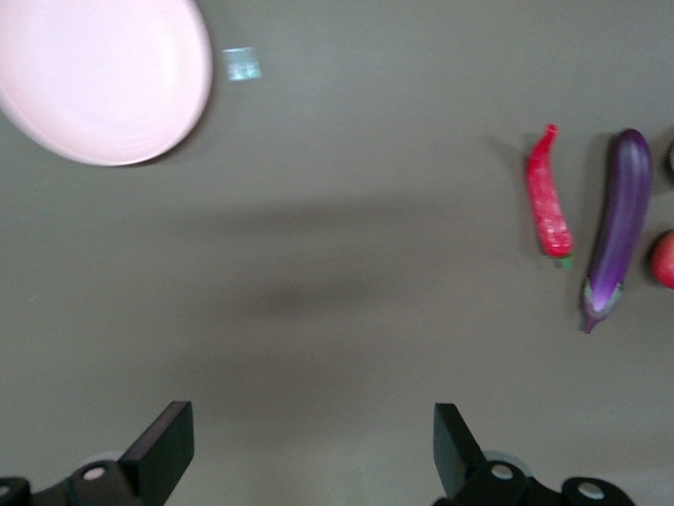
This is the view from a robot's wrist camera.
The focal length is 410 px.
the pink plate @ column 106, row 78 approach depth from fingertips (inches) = 10
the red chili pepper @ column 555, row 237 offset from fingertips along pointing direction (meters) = 0.31
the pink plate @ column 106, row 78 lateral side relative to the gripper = left
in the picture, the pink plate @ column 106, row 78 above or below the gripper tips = above
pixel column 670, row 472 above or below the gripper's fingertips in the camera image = below
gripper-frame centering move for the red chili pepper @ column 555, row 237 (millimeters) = right by 260, then up by 58
